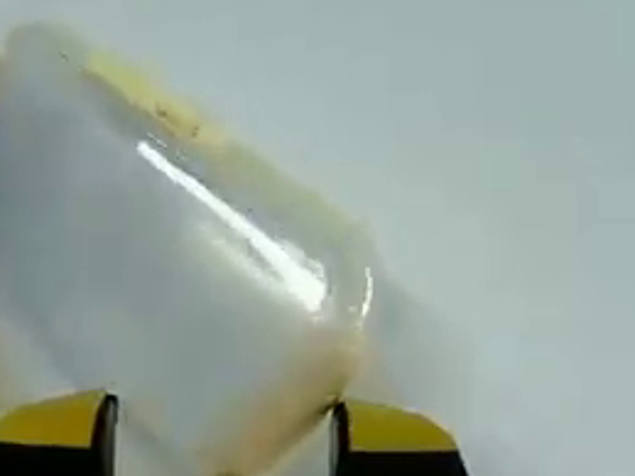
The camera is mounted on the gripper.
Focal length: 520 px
Input: Taking the spot at pixel [442, 406] as the reference, how far behind it is the spot at pixel [253, 168] in depth?
Output: 0.028 m.
Input: Taking the spot at pixel [449, 369] as the reference, how far behind it is the spot at pixel [163, 38] in depth?
Output: 0.052 m.
Input: Taking the spot at pixel [452, 253] as the reference, how far behind it is the spot at pixel [241, 30] in depth?
Output: 0.036 m.
Input: Estimate how far the spot at pixel [449, 369] lies from the spot at pixel [442, 406] in the physical scene.
Output: 0.014 m.
